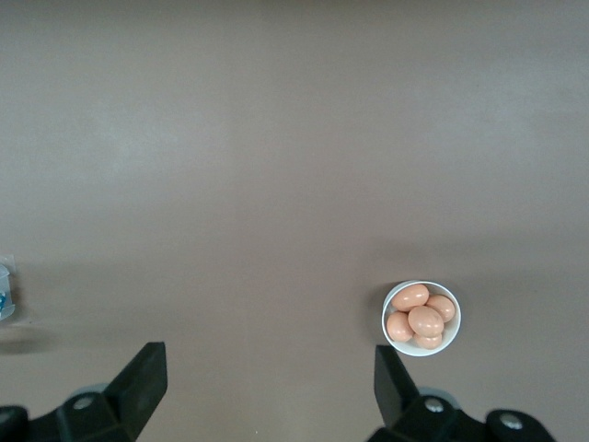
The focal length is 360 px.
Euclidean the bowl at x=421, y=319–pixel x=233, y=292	29.3 cm
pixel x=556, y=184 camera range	54.4 cm
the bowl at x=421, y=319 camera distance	50.9 cm
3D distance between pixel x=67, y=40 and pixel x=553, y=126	74.8 cm
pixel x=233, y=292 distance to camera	58.1 cm
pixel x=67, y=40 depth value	53.5 cm
